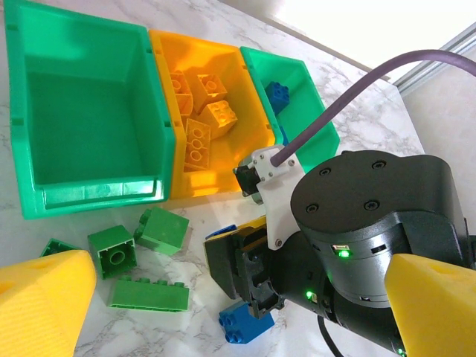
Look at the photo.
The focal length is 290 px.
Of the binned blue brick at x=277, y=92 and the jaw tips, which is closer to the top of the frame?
the binned blue brick at x=277, y=92
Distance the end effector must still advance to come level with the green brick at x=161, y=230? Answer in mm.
142 mm
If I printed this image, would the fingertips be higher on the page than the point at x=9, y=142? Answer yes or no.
no
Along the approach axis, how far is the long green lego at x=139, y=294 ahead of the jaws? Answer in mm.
91 mm
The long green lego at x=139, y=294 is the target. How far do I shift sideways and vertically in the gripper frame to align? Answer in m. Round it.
0.08 m left / 0.13 m down
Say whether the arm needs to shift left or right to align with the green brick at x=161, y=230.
left
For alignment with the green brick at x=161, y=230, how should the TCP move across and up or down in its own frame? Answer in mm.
75 mm left / 105 mm down
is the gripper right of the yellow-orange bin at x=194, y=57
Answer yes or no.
yes
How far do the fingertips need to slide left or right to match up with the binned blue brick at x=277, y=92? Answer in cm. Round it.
5 cm right
